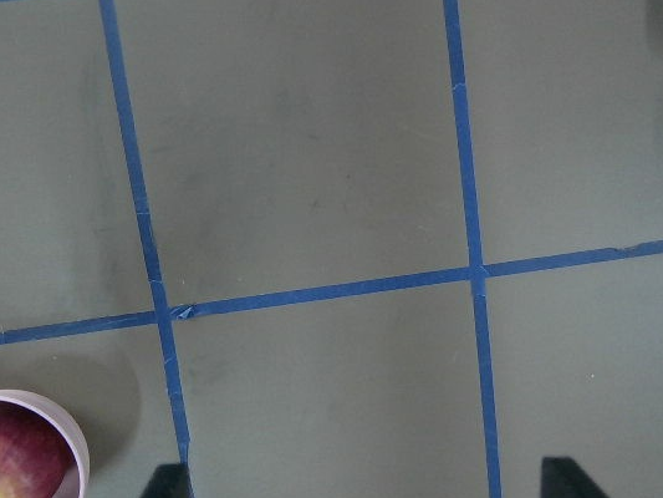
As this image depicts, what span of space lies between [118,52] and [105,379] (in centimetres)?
23.4

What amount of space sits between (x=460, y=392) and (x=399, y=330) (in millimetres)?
69

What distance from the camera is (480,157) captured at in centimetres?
41.8

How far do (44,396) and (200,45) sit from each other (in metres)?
0.28

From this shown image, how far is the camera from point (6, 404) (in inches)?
15.86

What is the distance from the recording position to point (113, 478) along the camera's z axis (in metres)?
0.43

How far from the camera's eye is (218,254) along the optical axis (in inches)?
16.40

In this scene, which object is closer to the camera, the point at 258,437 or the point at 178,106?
the point at 178,106

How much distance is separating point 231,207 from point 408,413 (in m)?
0.20

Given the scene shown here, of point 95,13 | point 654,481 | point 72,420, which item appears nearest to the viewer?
point 95,13

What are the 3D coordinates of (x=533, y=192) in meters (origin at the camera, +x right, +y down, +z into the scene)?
(0.146, -0.041, 0.423)

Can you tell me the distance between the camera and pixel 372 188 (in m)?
0.42

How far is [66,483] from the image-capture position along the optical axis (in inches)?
15.91

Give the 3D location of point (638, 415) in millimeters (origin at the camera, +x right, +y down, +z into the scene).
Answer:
(239, 129, 451)

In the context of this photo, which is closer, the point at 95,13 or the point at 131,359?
the point at 95,13

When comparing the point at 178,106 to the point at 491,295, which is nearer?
the point at 178,106

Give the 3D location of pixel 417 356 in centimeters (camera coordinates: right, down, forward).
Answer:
(6.4, 8.1, 43.4)

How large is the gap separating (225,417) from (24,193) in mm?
218

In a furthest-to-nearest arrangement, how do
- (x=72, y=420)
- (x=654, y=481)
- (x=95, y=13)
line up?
(x=654, y=481), (x=72, y=420), (x=95, y=13)

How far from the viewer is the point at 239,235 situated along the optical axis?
41.6 centimetres

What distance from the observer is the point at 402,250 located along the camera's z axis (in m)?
0.42

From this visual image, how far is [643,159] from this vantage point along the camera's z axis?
1.392 ft

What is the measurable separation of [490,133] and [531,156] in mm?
34
